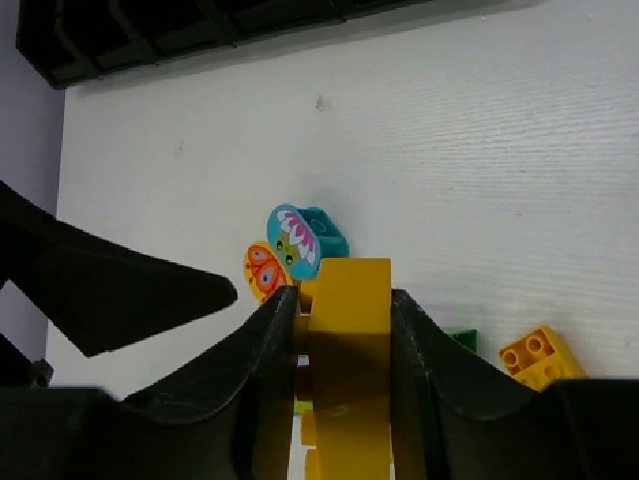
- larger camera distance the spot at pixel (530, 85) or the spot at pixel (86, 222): spot at pixel (86, 222)
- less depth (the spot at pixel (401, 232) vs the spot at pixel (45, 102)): spot at pixel (401, 232)
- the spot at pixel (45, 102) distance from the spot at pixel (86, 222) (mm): 207
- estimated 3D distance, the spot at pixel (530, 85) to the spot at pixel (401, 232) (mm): 124
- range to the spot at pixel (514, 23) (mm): 317
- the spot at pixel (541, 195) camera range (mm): 303
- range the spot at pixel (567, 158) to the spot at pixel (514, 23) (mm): 92
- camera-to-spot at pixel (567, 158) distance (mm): 294
